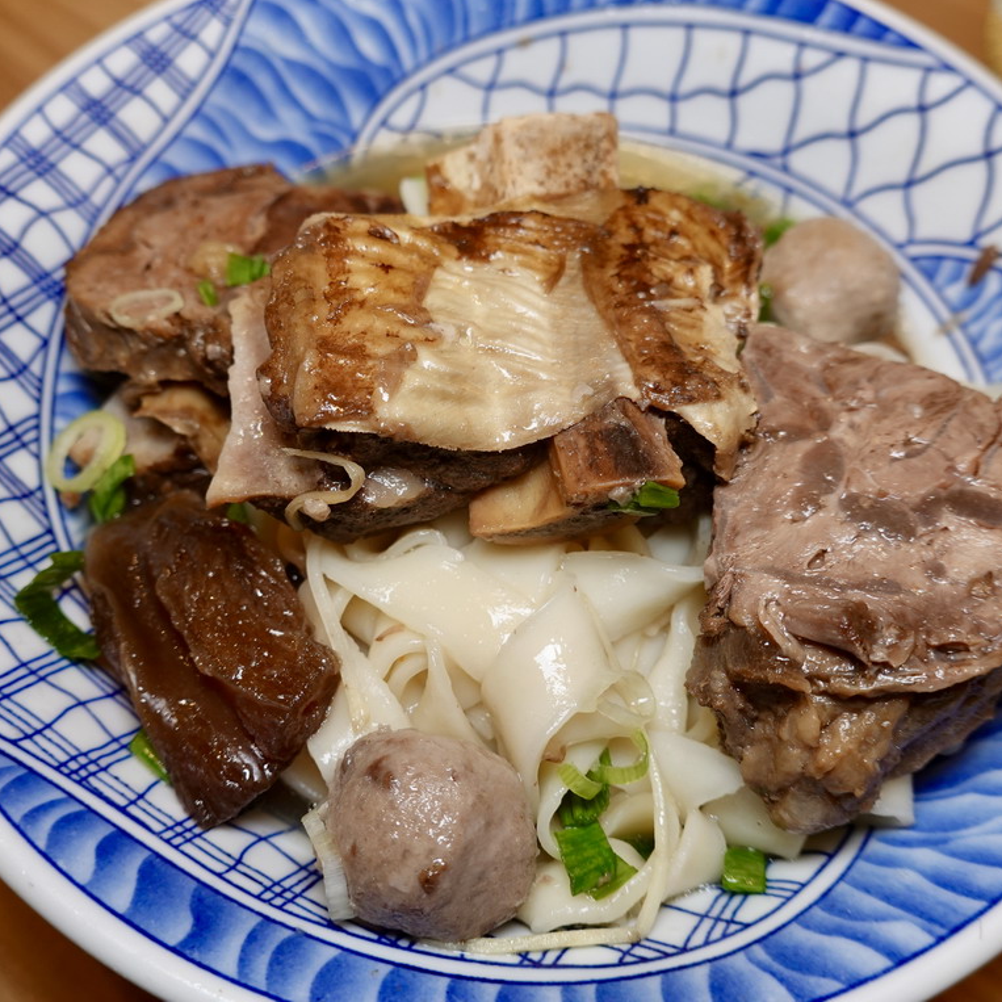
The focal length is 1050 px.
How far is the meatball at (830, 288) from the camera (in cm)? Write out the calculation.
Endpoints: (761, 280), (899, 280)
Actual span ≈ 3.1 cm
Span in pixels = 899 − 761 = 138 px
Distance = focal length × actual span ÷ span in pixels = 1050 × 3.1 ÷ 138 = 23.6 cm
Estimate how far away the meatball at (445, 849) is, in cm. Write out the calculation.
Endpoints: (326, 830), (535, 830)
Actual span ≈ 3.3 cm
Span in pixels = 535 − 326 = 209 px
Distance = focal length × actual span ÷ span in pixels = 1050 × 3.3 ÷ 209 = 16.6 cm
